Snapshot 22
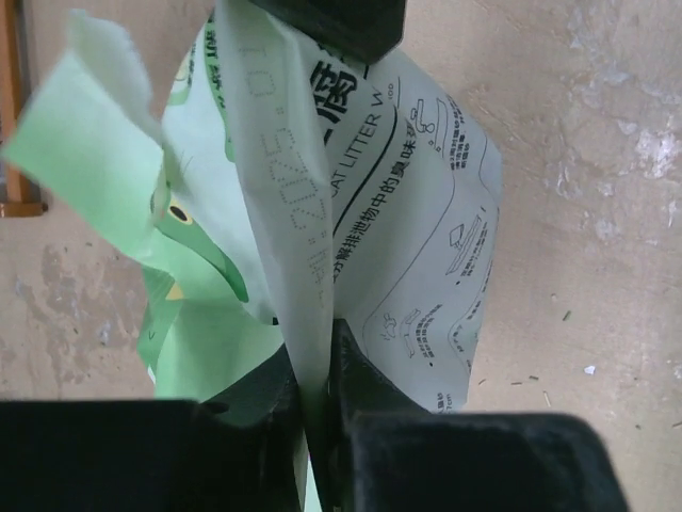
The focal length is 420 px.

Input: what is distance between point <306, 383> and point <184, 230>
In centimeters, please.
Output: 9.5
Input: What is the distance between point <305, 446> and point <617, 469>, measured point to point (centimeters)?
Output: 24.0
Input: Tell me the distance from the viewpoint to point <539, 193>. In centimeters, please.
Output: 23.1
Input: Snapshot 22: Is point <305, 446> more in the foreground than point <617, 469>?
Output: Yes
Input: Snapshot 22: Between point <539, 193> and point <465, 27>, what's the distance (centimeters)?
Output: 10.1
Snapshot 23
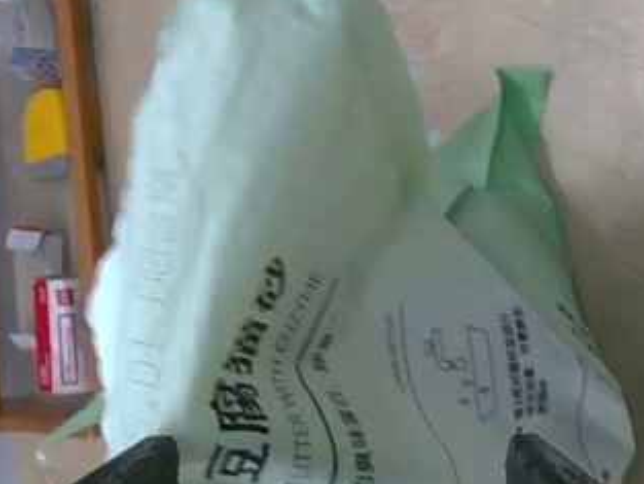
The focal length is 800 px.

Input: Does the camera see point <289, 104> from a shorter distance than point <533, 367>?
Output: Yes
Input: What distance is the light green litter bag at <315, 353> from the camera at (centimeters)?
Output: 16.2
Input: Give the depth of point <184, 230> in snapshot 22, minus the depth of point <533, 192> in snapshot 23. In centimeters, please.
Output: -12.5
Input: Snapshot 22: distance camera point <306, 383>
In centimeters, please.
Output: 9.8
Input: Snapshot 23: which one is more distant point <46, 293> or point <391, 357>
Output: point <46, 293>
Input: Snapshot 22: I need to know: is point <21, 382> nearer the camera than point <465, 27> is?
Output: No
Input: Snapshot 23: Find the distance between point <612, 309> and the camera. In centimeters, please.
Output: 27.9
